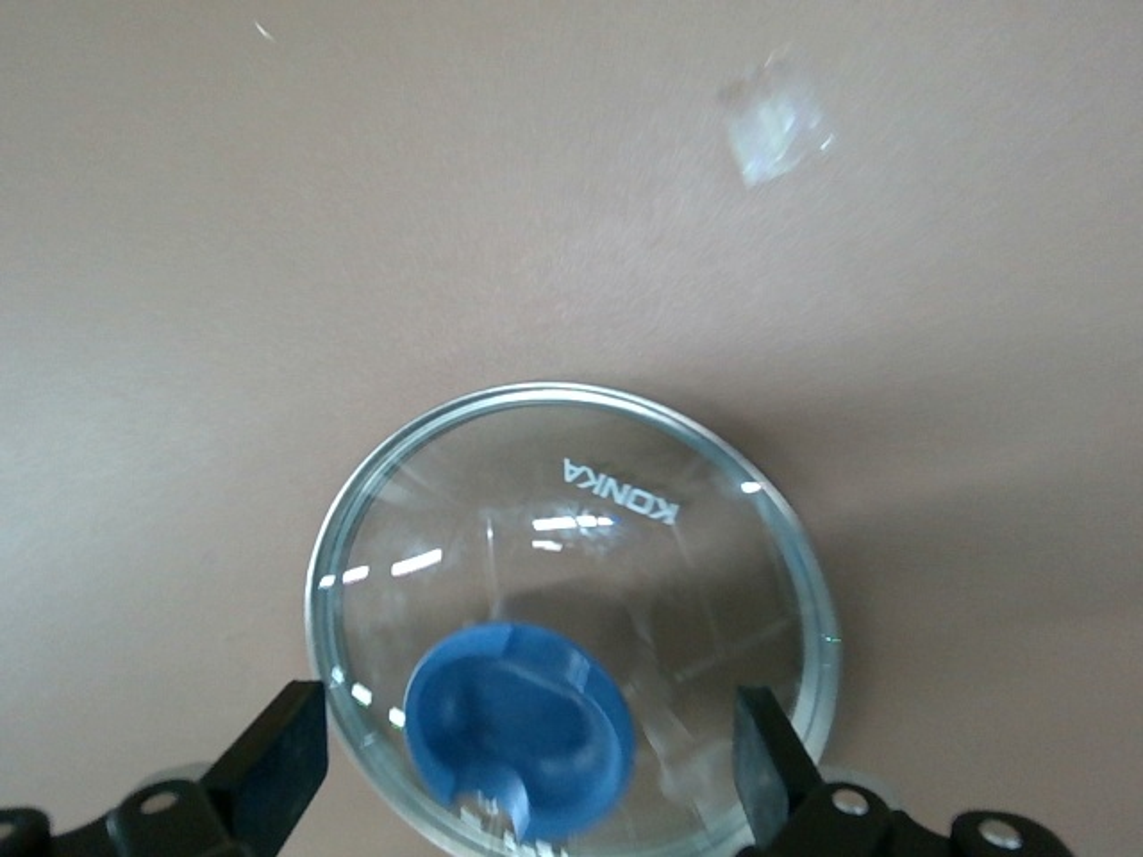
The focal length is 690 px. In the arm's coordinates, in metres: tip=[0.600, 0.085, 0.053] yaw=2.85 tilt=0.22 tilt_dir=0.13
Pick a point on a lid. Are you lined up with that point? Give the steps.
Lid: pixel (538, 531)
Where the gripper would land: (542, 679)
Error right in the picture ≈ -0.015 m
Error up in the picture ≈ 0.021 m
Picture right, in the arm's axes = (cos(yaw), sin(yaw)) = (cos(2.85), sin(2.85)) = (-0.958, 0.287)
Picture up, in the arm's axes = (-sin(yaw), cos(yaw)) = (-0.287, -0.958)
Move = error right × picture right + error up × picture up = -0.015 × (-0.958, 0.287) + 0.021 × (-0.287, -0.958) = (0.008, -0.024) m
New position = tip + move = (0.600, 0.085) + (0.008, -0.024) = (0.608, 0.061) m
Length of the move = √(0.008² + (-0.024)²) = 0.025 m
Lined up (within 0.02 m)? 0.025 ≥ 0.02, so no
